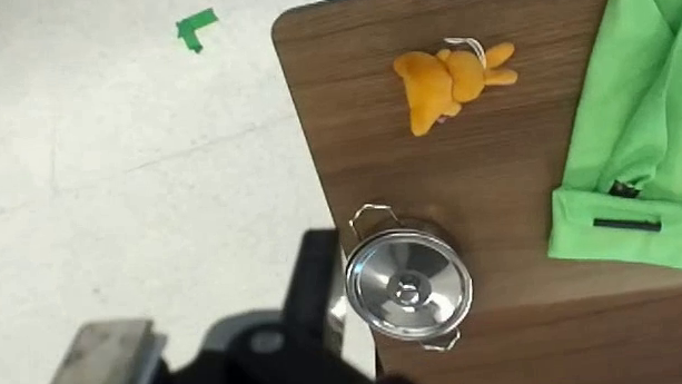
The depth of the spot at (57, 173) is 168 cm.
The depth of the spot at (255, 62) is 148 cm.
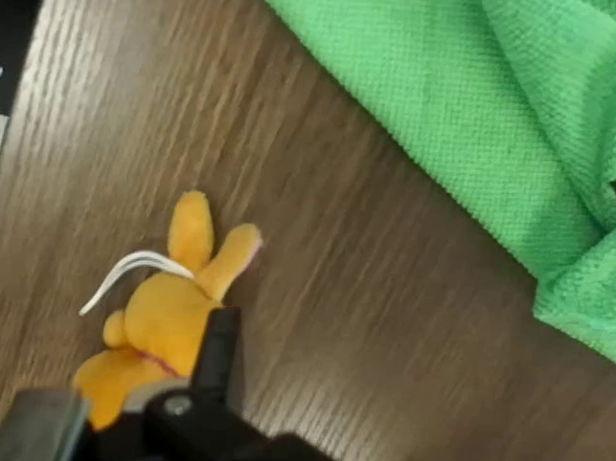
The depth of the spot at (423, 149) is 22 cm.
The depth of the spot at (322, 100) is 22 cm.
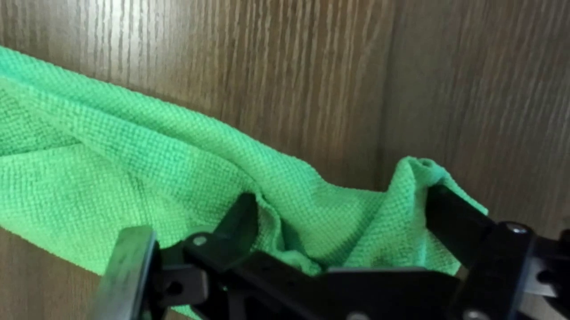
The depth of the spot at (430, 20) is 15 cm.
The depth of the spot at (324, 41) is 15 cm.
